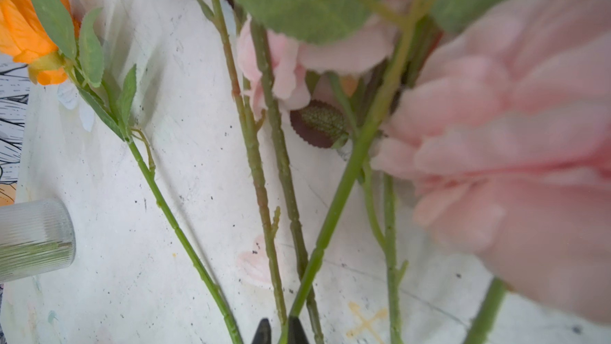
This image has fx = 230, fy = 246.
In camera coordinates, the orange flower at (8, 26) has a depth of 7 inches.
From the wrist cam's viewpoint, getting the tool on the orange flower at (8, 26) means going up.
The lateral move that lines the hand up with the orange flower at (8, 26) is 9 inches to the left.
